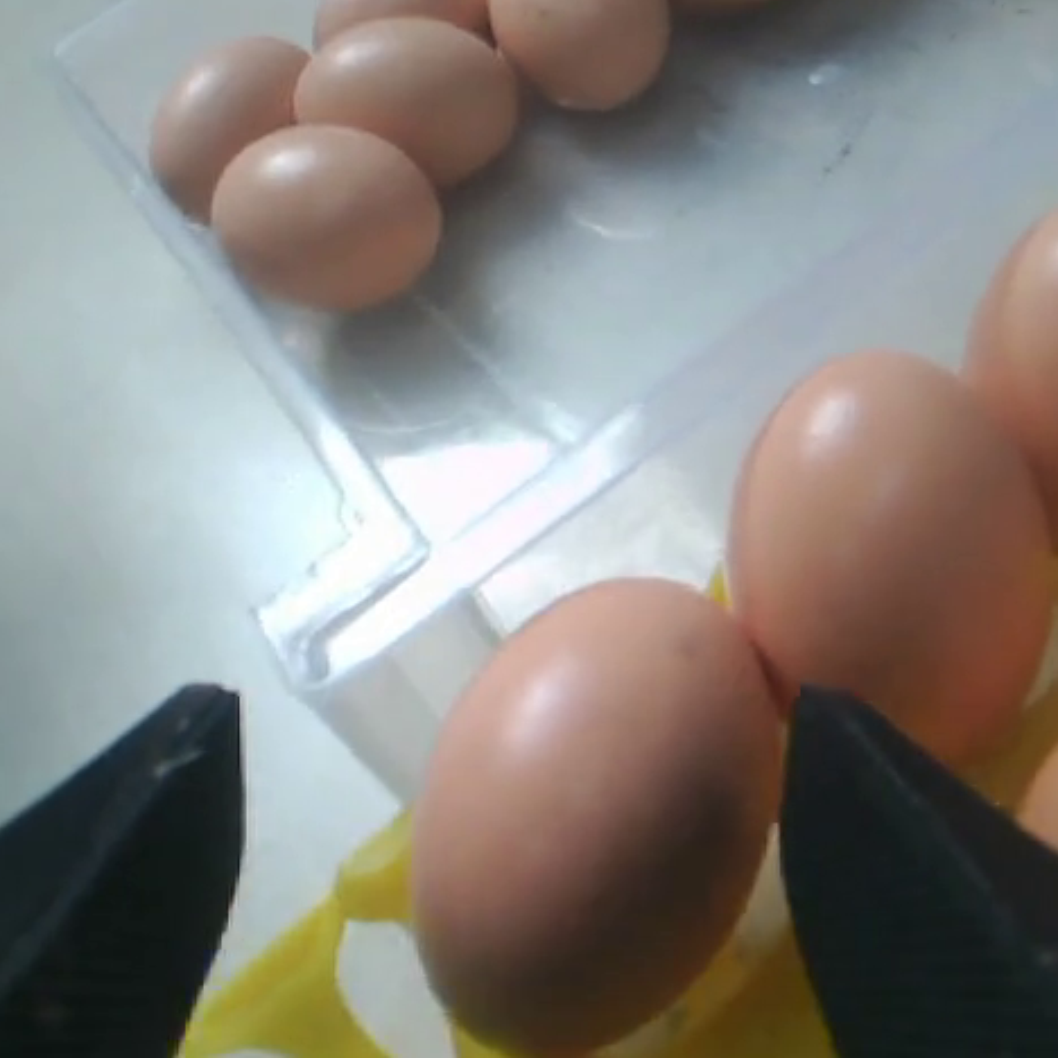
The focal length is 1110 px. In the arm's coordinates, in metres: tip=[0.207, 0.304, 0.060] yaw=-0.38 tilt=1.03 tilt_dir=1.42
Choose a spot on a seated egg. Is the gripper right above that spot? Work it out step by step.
Seated egg: pixel (586, 810)
Where the gripper would land: (526, 771)
Gap right in the image ≈ 0.006 m
Gap up in the image ≈ -0.004 m
Image right, in the arm's axes = (cos(yaw), sin(yaw)) = (cos(-0.38), sin(-0.38)) = (0.929, -0.371)
Image up, in the arm's axes = (-sin(yaw), cos(yaw)) = (0.371, 0.929)
Move = gap right × image right + gap up × image up = 0.006 × (0.929, -0.371) + (-0.004) × (0.371, 0.929) = (0.004, -0.006) m
Target = tip + move = (0.207, 0.304) + (0.004, -0.006) = (0.211, 0.298) m
Distance to move = √(0.004² + (-0.006)²) = 0.007 m
Lined up (within 0.02 m)? 0.007 < 0.02, so yes
